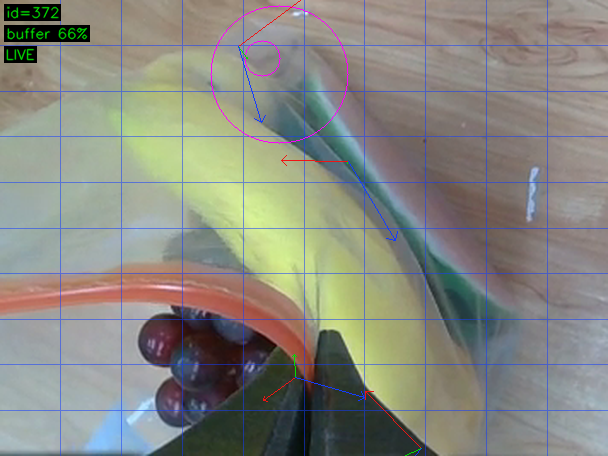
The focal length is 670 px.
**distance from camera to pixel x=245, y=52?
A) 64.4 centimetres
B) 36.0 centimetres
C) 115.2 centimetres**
B

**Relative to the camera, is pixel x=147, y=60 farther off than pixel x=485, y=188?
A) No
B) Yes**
B

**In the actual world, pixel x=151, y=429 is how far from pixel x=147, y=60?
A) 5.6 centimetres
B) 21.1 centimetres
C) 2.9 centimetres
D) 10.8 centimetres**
B

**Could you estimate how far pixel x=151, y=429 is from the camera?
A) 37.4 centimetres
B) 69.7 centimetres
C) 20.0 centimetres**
A

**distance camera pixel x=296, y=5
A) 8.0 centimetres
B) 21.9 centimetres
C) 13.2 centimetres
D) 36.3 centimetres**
D

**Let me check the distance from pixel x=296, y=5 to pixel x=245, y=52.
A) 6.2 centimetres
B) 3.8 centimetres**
B

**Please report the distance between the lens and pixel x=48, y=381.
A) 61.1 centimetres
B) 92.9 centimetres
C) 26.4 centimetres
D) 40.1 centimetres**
D

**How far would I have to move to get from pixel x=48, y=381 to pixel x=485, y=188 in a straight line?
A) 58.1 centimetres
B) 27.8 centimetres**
B

